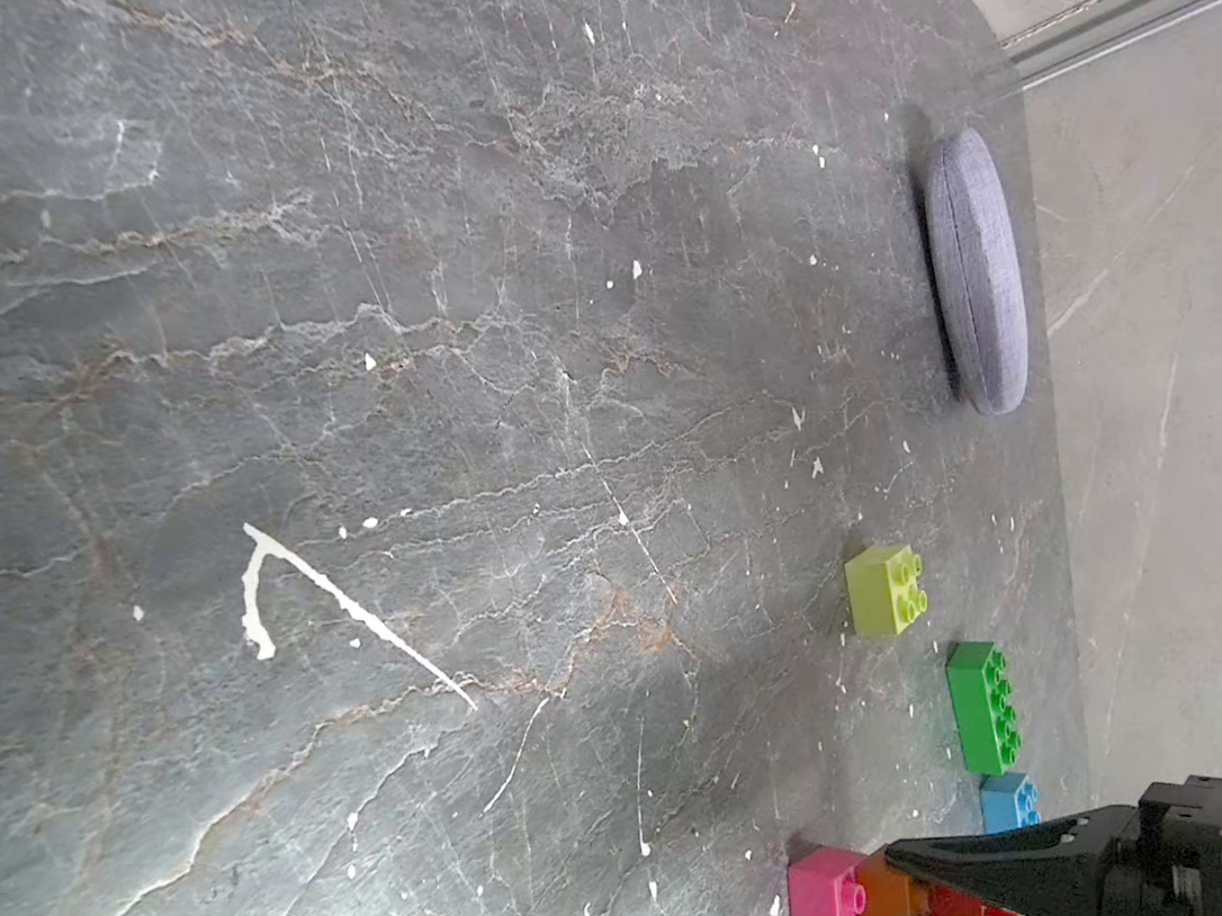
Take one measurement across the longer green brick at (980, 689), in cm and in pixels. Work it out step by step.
Actual size ≈ 7.2 cm
Edge pixels: (971, 643), (997, 773)
Size in pixels = √((997 − 971)² + (773 − 643)²) = 133 px
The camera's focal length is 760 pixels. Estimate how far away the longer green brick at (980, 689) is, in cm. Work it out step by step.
Depth = focal length × actual size / size in pixels = 760 × 7.2 / 133 = 41.1 cm
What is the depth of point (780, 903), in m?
0.28
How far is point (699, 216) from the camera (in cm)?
27.8
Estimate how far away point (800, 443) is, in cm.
32.2
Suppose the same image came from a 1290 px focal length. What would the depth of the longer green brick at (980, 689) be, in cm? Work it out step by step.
Depth = focal length × actual size / size in pixels = 1290 × 7.2 / 133 = 69.8 cm
